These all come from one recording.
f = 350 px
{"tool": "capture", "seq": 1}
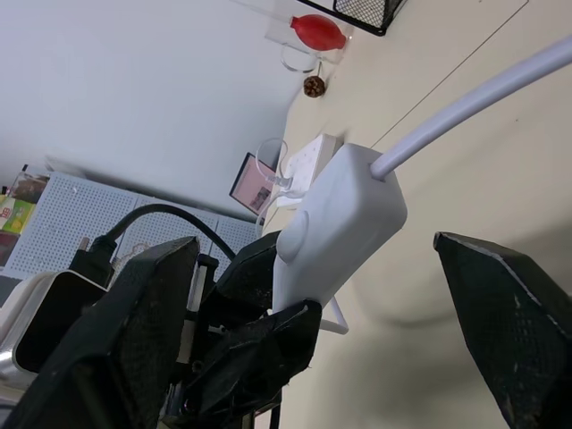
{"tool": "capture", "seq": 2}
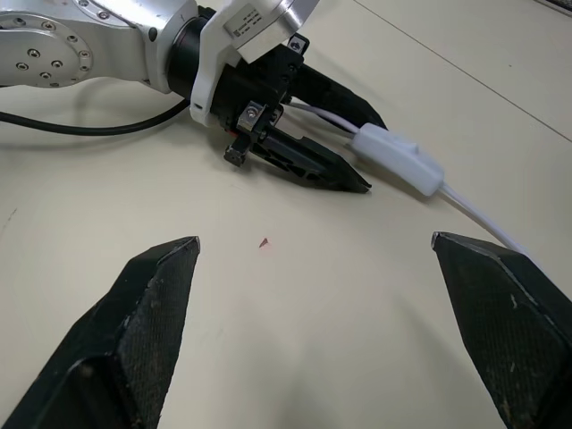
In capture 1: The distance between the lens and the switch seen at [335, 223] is 8.4 cm.
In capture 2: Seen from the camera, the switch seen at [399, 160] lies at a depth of 20.9 cm.
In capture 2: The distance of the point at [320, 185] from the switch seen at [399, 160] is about 4.9 cm.
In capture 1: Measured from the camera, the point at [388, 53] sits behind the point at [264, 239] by 24.3 cm.
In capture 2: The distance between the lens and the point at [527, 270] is 7.0 cm.
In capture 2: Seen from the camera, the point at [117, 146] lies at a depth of 23.1 cm.
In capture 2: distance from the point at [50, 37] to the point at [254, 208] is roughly 14.0 cm
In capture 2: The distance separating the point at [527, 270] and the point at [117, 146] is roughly 23.2 cm.
